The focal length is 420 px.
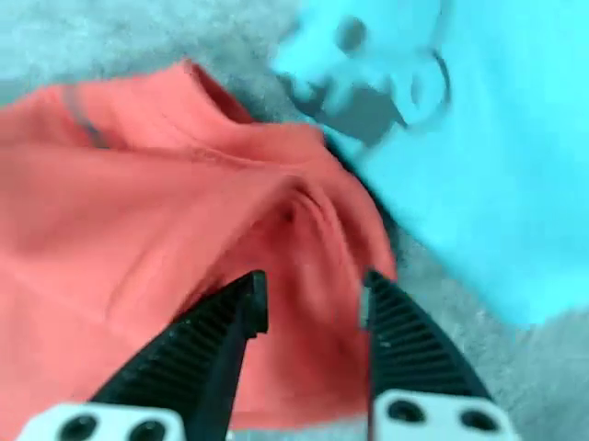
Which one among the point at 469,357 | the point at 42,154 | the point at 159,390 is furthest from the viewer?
the point at 469,357

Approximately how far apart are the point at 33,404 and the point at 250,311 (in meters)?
0.119

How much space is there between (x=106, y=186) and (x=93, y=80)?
44 millimetres

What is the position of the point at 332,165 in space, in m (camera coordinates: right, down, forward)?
(0.018, -0.018, 0.156)

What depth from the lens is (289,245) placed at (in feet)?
0.506

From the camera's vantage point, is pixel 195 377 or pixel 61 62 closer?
pixel 195 377

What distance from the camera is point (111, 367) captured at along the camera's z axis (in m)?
0.169

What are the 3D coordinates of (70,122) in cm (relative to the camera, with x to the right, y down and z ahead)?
(-7.9, -3.4, 15.6)

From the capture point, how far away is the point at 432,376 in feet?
0.280

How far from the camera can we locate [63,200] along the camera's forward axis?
0.149m

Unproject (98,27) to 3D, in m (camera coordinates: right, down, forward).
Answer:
(-0.069, -0.070, 0.157)

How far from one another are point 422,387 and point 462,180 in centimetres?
10.1

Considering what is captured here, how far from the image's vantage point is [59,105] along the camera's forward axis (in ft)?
0.513

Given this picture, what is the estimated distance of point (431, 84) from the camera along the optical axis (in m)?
0.160

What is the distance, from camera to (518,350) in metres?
0.202

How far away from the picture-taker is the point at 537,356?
0.671 feet

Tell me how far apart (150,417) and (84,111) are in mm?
122

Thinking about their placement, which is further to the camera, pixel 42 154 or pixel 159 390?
pixel 42 154

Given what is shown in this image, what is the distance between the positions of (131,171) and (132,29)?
0.180ft

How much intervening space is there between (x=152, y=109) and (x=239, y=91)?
0.035 meters

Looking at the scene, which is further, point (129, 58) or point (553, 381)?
point (553, 381)

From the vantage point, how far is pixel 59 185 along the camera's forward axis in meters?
0.150

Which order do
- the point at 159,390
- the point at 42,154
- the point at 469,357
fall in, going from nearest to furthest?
the point at 159,390 → the point at 42,154 → the point at 469,357
